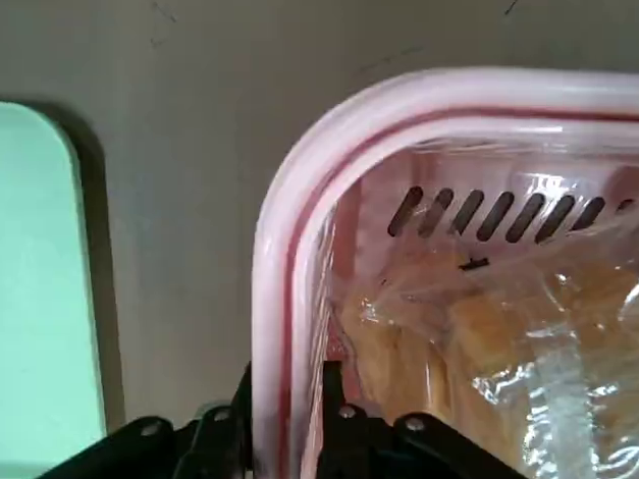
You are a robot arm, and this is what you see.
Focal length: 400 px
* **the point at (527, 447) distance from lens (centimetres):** 19.6
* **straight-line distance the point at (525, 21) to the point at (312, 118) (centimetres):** 12.6
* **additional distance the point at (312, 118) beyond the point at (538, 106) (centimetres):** 14.0
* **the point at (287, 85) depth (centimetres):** 22.5
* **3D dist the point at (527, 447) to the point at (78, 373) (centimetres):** 28.5
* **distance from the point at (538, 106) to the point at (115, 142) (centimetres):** 22.8
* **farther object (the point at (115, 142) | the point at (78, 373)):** point at (78, 373)
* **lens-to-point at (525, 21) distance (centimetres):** 21.2
